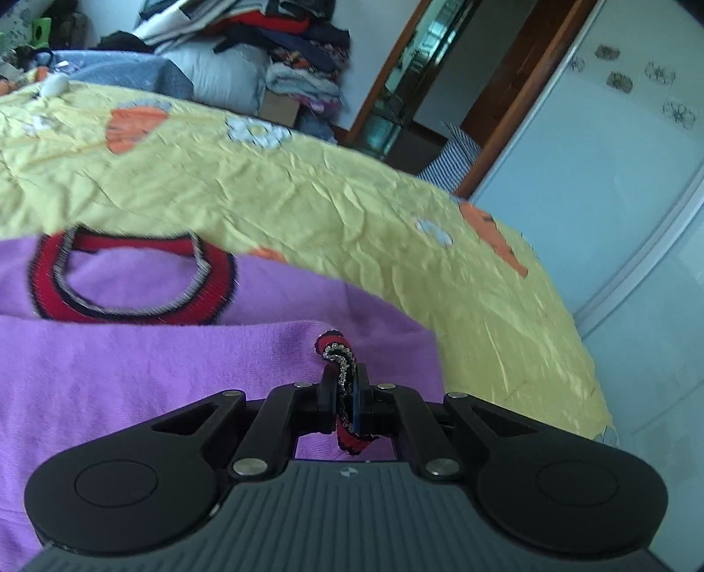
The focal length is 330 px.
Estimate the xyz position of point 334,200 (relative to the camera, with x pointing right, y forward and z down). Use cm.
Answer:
(-1.5, 37.9, -11.2)

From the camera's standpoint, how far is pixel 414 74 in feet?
11.052

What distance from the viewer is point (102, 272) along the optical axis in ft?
0.598

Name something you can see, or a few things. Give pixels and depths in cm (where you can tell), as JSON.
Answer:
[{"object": "sleeve cuff", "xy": [336, 352]}, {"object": "pale wardrobe", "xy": [616, 198], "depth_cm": 62.6}]

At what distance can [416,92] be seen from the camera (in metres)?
3.321

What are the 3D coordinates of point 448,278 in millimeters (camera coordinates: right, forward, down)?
(115, 364, -19)

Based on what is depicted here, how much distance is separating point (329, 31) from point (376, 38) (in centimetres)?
39.5

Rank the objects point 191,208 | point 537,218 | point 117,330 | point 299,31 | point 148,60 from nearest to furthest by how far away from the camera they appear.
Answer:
point 117,330 → point 191,208 → point 148,60 → point 537,218 → point 299,31

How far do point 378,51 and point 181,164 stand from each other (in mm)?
2014

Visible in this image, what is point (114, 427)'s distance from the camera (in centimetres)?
13.4

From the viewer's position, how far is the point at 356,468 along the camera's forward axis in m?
0.060

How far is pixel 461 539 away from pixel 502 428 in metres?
0.044

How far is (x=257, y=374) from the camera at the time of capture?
190mm

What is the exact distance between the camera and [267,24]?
1.171 meters

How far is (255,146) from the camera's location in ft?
1.298

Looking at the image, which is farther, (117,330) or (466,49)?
(466,49)

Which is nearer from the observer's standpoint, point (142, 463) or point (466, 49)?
point (142, 463)

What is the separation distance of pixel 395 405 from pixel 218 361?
133 mm
